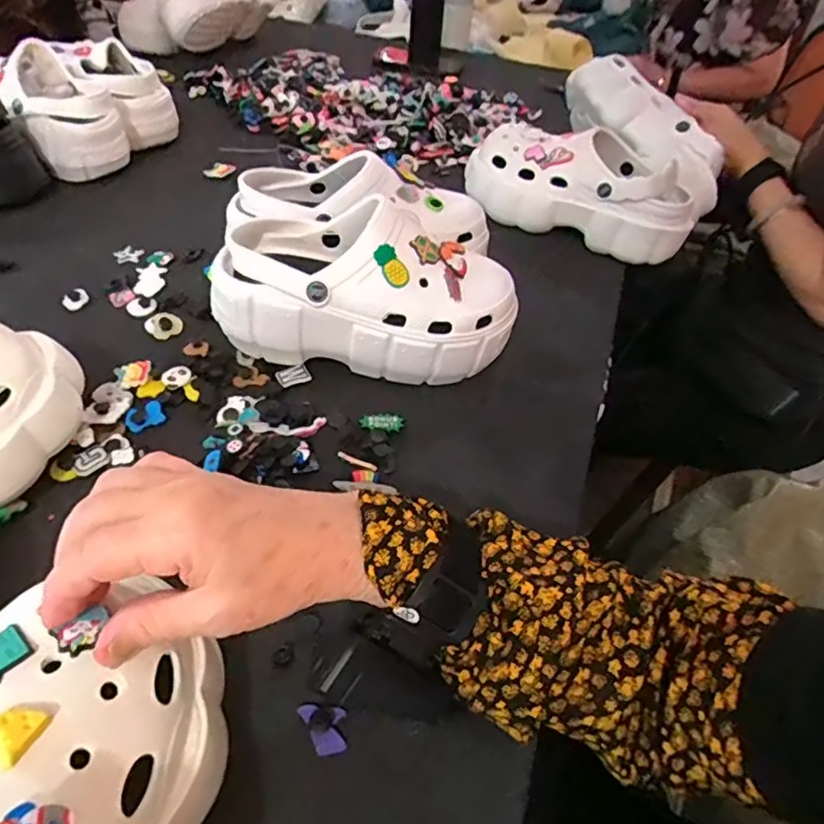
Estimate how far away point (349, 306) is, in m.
0.436
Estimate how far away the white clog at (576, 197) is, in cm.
68.2
